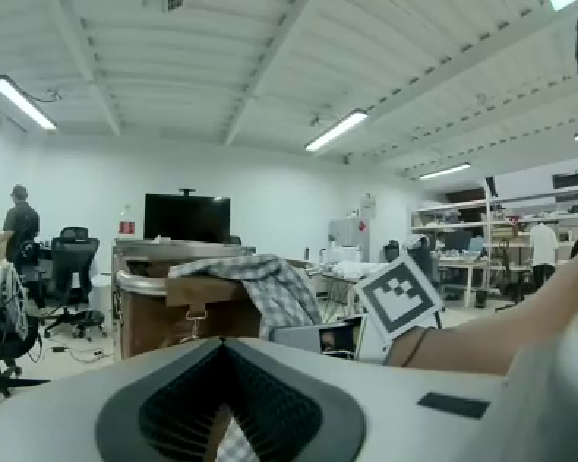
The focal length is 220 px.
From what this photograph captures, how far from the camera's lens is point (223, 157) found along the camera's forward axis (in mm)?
3541

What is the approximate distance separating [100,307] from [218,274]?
8.722 feet

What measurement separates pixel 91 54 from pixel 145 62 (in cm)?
58.1

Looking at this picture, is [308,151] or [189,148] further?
[308,151]

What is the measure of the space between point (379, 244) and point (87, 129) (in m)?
6.026

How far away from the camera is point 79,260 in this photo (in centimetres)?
151.5

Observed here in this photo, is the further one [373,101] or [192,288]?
[373,101]

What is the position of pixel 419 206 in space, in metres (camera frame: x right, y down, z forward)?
(3.386, -0.595, 5.628)

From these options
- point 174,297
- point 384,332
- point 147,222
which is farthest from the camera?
point 147,222

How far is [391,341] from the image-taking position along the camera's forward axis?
0.206 metres

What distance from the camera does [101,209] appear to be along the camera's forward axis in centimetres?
253.5

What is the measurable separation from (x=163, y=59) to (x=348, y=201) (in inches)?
158.66

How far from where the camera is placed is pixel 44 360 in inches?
36.53

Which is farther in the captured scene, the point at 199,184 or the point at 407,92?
the point at 199,184

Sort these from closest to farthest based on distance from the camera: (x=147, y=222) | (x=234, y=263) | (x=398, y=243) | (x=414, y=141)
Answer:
(x=234, y=263), (x=147, y=222), (x=414, y=141), (x=398, y=243)

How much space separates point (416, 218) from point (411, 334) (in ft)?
19.496

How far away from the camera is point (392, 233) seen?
5.152m

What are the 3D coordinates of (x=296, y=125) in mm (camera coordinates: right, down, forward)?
(176, -1718, 3451)

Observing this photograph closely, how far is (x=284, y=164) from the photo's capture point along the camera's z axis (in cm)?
405.0

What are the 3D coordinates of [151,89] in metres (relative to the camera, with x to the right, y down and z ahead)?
(-1.621, -1.819, 2.104)

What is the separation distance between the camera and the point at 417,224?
531.9 cm

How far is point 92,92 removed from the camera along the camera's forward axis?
5.179ft

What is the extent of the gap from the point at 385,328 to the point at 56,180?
4.146m
